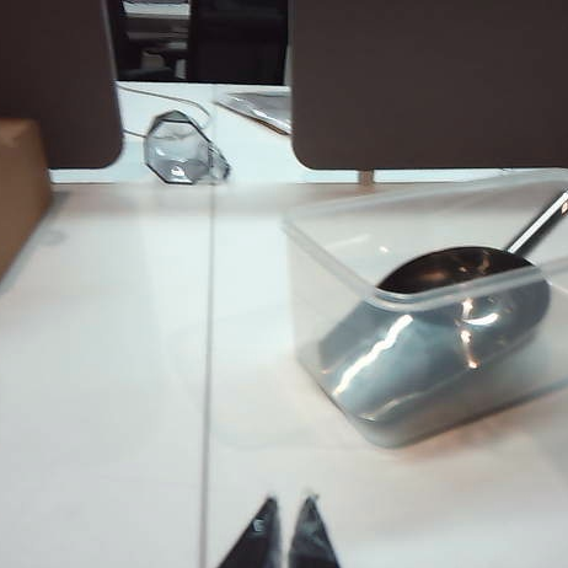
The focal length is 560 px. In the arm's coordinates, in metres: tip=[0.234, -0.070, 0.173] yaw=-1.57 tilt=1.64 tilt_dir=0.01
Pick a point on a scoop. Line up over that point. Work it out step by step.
Scoop: pixel (434, 333)
Going straight down, the gripper lands: below the image
Offset right in the image ≈ 0.059 m
Offset up in the image ≈ 0.195 m
Image right, in the arm's axes = (cos(yaw), sin(yaw)) = (cos(-1.57), sin(-1.57)) = (0.001, -1.000)
Image up, in the arm's axes = (-sin(yaw), cos(yaw)) = (1.000, 0.001)
Move = offset right · image right + offset up · image up = 0.059 · (0.001, -1.000) + 0.195 · (1.000, 0.001) = (0.195, -0.059) m
Goal = tip + move = (0.234, -0.070) + (0.195, -0.059) = (0.429, -0.129) m
Length of the move = √(0.195² + (-0.059)²) = 0.204 m
Lined up to begin with (within 0.02 m)? 0.204 ≥ 0.02, so no
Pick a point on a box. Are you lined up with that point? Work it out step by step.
Box: pixel (483, 203)
Going straight down, the gripper lands: below the image
Offset right in the image ≈ 0.119 m
Offset up in the image ≈ 0.374 m
Image right, in the arm's axes = (cos(yaw), sin(yaw)) = (cos(-1.57), sin(-1.57)) = (0.001, -1.000)
Image up, in the arm's axes = (-sin(yaw), cos(yaw)) = (1.000, 0.001)
Move = offset right · image right + offset up · image up = 0.119 · (0.001, -1.000) + 0.374 · (1.000, 0.001) = (0.374, -0.119) m
Goal = tip + move = (0.234, -0.070) + (0.374, -0.119) = (0.608, -0.189) m
Length of the move = √(0.374² + (-0.119)²) = 0.392 m
Lined up (within 0.02 m)? 0.392 ≥ 0.02, so no
